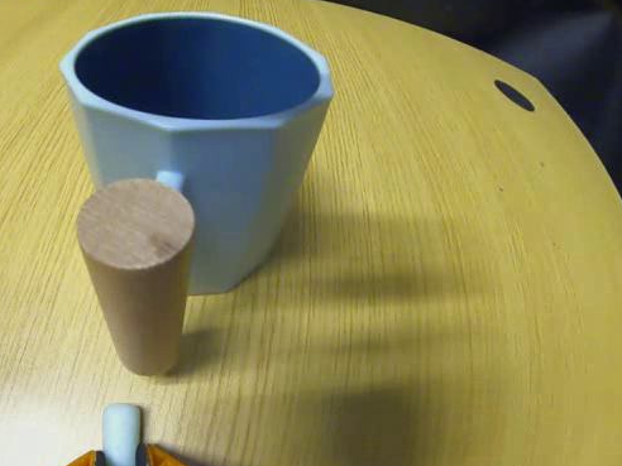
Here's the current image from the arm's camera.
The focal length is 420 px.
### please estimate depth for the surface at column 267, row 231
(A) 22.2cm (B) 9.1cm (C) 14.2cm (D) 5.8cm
C

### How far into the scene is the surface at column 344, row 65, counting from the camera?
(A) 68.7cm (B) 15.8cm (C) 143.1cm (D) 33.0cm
D

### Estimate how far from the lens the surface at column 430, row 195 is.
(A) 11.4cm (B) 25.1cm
B

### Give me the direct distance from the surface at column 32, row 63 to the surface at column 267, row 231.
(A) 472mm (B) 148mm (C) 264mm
C

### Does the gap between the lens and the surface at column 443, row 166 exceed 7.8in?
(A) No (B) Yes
B

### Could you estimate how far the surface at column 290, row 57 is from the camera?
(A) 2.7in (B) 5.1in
B

